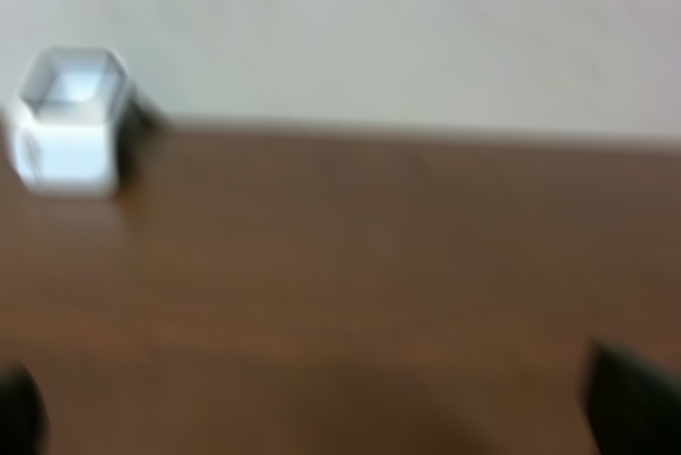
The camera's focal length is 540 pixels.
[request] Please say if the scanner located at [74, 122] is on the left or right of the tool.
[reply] left
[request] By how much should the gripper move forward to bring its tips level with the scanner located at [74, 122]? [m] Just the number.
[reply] 0.37
